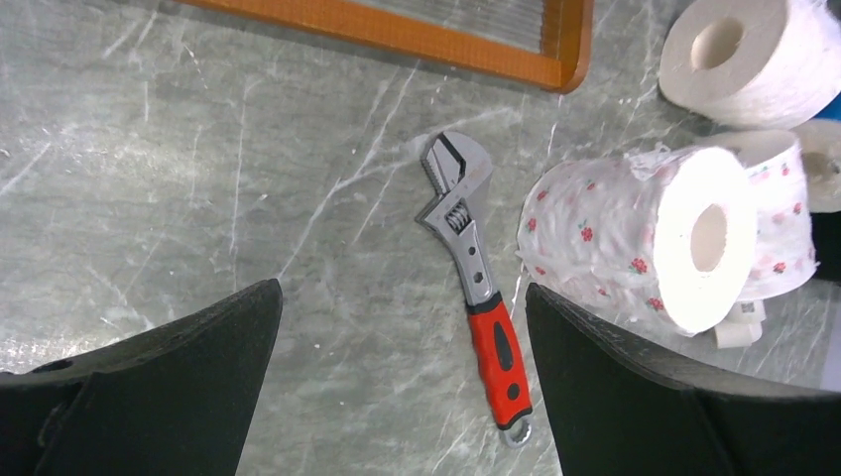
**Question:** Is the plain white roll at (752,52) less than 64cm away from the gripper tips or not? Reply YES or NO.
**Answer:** YES

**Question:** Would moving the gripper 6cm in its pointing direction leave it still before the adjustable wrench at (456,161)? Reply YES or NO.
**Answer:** YES

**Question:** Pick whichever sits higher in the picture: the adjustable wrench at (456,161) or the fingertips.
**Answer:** the adjustable wrench at (456,161)

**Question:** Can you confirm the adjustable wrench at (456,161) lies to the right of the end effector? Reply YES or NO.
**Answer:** YES

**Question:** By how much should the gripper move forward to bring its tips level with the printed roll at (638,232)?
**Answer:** 7.9cm

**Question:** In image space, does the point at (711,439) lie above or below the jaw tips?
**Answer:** below

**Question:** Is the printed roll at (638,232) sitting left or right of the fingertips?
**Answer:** right

